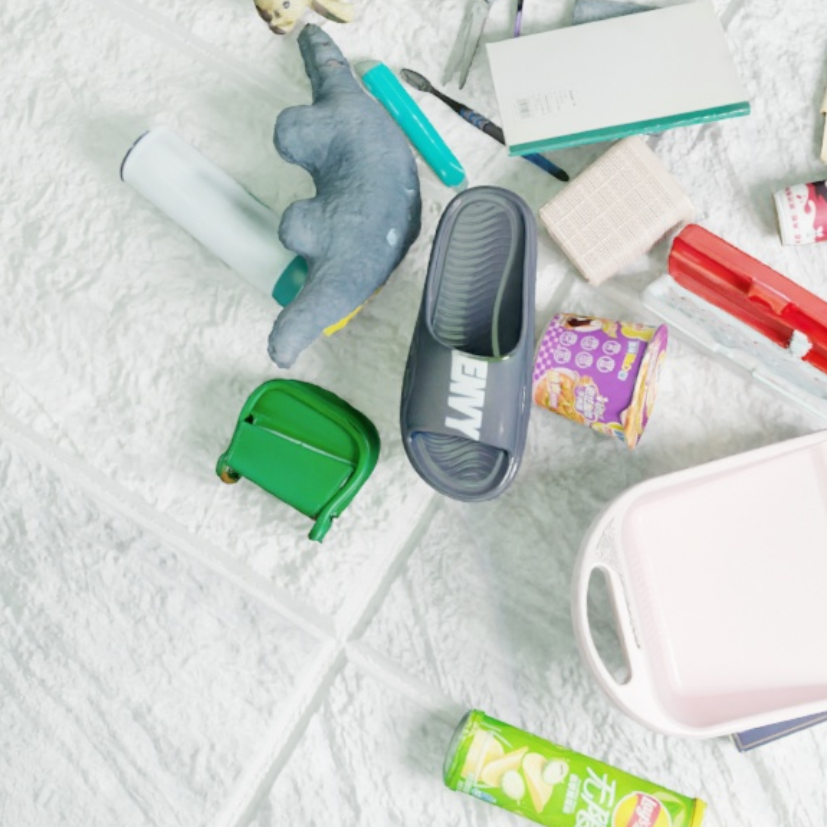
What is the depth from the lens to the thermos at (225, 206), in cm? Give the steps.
Edge pixels: (133, 144), (305, 281)
Real span across the view ≈ 20.1 cm
Span in pixels = √((305 − 133)² + (281 − 144)²) = 220 px
Focal length ≈ 1320 px
Depth = focal length × real span ÷ span in pixels = 1320 × 20.1 ÷ 220 = 120.6 cm
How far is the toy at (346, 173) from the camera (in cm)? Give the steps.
Edge pixels: (303, 27), (294, 363)
Real span across the view ≈ 29.7 cm
Span in pixels = √((303 − 294)² + (363 − 27)²) = 336 px
Depth = focal length × real span ÷ span in pixels = 1320 × 29.7 ÷ 336 = 116.7 cm
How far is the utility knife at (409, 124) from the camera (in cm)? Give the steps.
Edge pixels: (363, 60), (464, 186)
Real span across the view ≈ 15.0 cm
Span in pixels = √((464 − 363)² + (186 − 60)²) = 161 px
Depth = focal length × real span ÷ span in pixels = 1320 × 15.0 ÷ 161 = 123.0 cm
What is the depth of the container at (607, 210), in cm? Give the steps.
Edge pixels: (563, 252), (668, 170)
Real span across the view ≈ 11.8 cm
Span in pixels = √((668 − 563)² + (252 − 170)²) = 133 px
Depth = focal length × real span ÷ span in pixels = 1320 × 11.8 ÷ 133 = 117.1 cm
